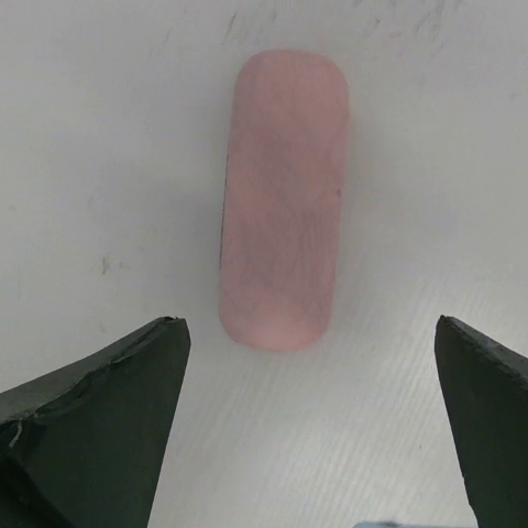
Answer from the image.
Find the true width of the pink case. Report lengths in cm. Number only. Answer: 6
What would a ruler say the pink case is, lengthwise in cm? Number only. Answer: 16
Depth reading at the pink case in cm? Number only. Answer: 24
